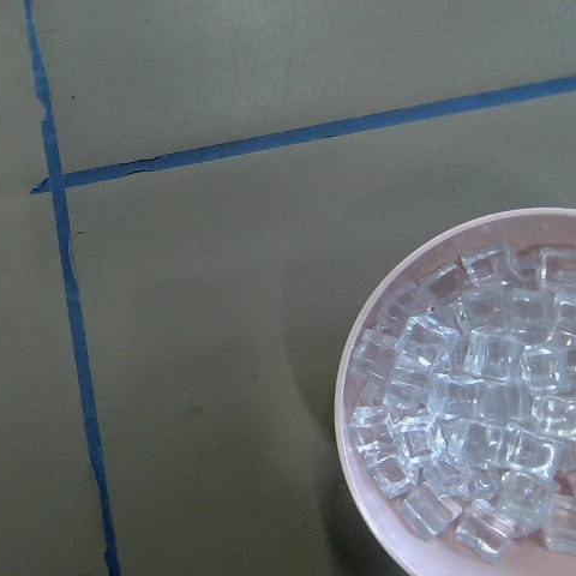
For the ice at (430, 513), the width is 28 mm.
